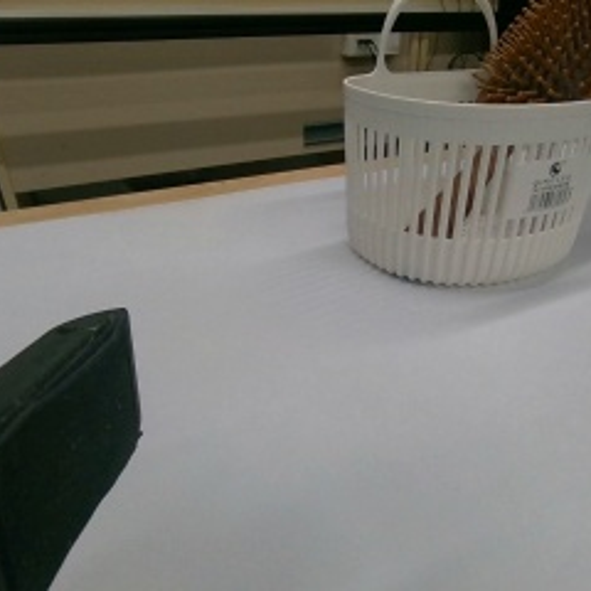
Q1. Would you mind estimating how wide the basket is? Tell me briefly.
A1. Approximately 97 mm.

